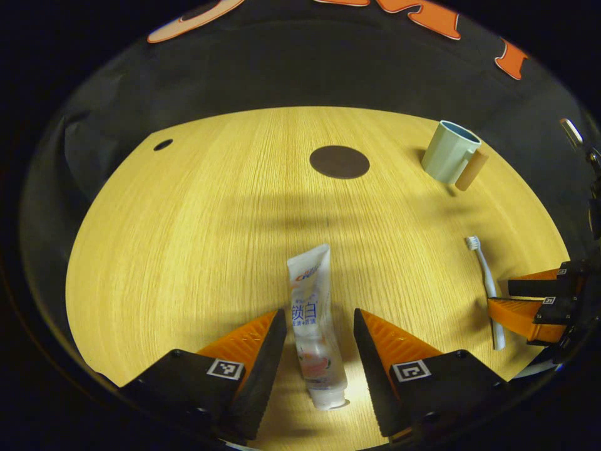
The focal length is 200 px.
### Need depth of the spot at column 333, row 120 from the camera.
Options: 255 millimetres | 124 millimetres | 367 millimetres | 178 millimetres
367 millimetres

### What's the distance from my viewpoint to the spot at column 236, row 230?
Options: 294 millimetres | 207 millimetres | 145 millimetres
207 millimetres

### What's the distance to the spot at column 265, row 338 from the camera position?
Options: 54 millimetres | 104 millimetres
104 millimetres

